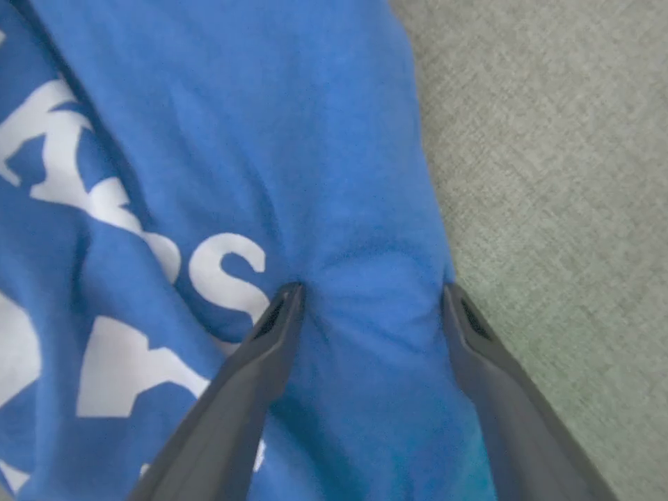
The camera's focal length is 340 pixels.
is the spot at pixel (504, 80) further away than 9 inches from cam no
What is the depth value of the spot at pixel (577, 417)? about 3.8 inches
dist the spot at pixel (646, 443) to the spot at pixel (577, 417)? about 1.0 inches
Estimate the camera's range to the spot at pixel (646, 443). about 3.8 inches
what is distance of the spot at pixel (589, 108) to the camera about 3.7 inches
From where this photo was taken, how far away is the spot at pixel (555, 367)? about 3.8 inches
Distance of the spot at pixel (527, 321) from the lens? about 3.8 inches
